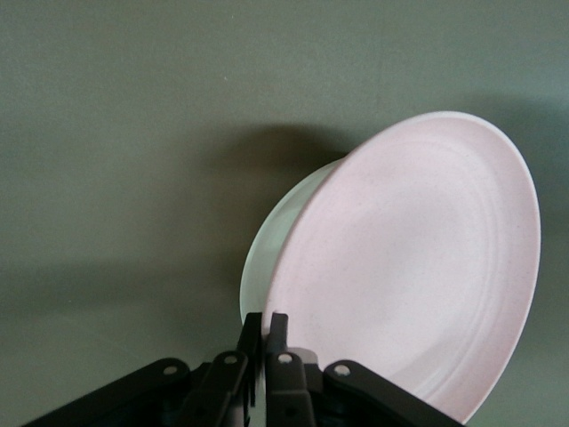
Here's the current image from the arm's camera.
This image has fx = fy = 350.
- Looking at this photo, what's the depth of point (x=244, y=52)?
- 21.4 centimeters
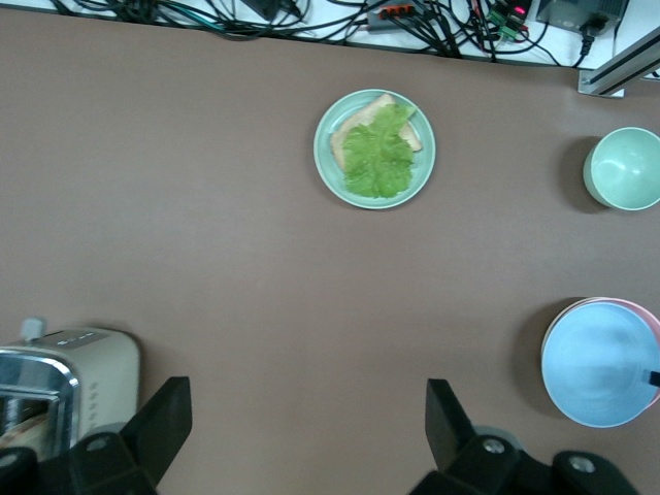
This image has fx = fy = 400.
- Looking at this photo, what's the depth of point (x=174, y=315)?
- 66.3 centimeters
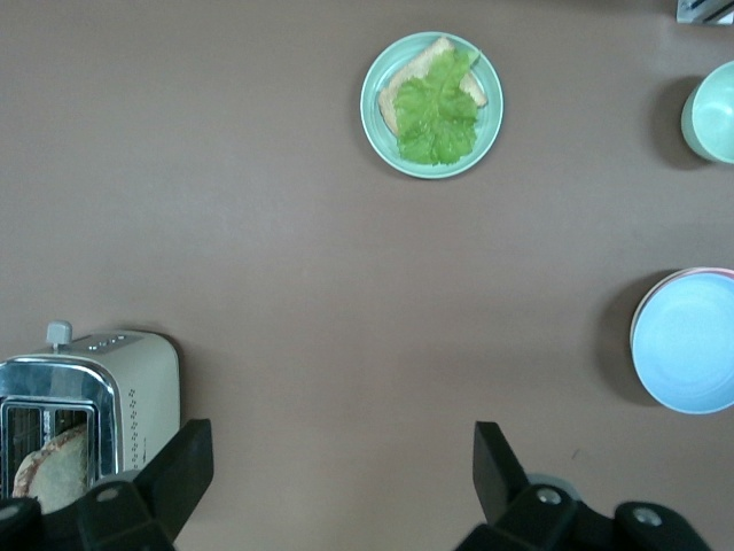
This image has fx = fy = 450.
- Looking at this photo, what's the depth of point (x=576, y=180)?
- 64.8 centimeters
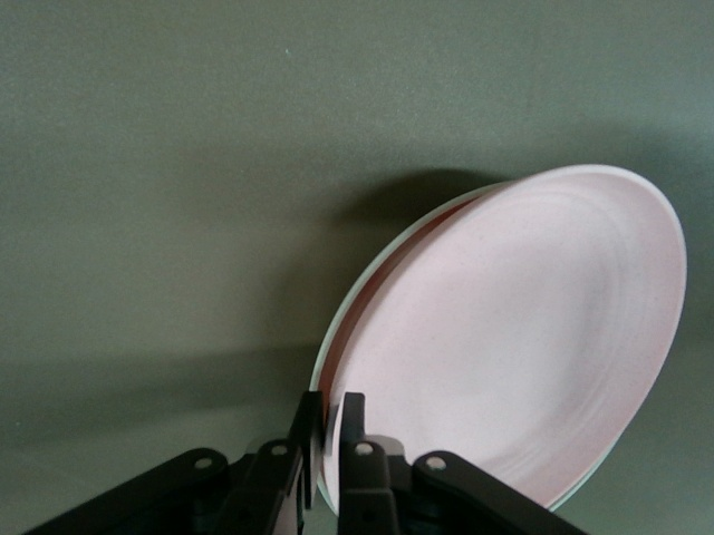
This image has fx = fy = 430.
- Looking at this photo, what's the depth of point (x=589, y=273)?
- 19.1 centimeters
